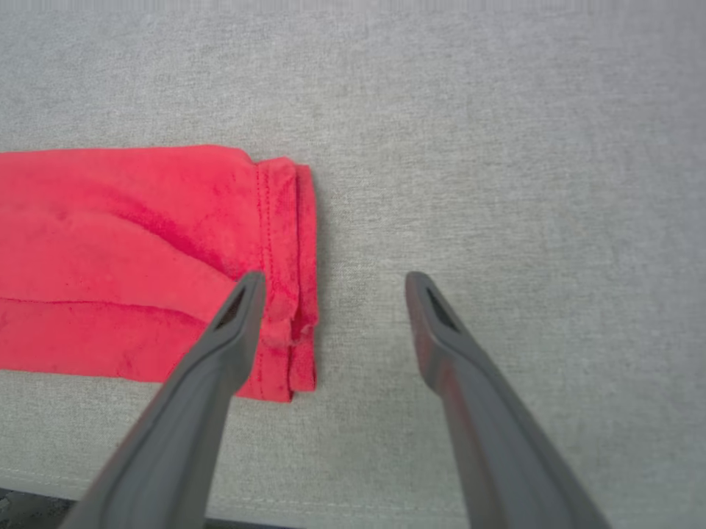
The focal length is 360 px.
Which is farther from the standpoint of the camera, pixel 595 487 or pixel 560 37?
pixel 560 37

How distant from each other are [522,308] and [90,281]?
0.717 feet

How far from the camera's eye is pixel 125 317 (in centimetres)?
18.7

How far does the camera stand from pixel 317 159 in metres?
0.20

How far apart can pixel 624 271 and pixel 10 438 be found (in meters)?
0.35

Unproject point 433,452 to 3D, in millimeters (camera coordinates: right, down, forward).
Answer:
(37, 86, 169)

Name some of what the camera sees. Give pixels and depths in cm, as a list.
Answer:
- hem (282,242): 16.7 cm

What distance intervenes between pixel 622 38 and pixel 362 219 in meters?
0.18

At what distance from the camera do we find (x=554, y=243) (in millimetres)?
179

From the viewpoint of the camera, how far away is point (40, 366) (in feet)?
0.63

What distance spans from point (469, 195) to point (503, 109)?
0.174ft

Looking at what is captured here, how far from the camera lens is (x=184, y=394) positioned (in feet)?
0.22

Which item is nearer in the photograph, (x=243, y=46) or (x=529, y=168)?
(x=529, y=168)

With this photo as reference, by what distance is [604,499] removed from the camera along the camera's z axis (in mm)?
157

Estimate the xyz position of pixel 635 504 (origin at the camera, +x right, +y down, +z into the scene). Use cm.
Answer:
(12.0, 10.2, 15.5)

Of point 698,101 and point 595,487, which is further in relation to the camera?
point 698,101

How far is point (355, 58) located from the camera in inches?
8.40

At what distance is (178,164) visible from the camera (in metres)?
0.18
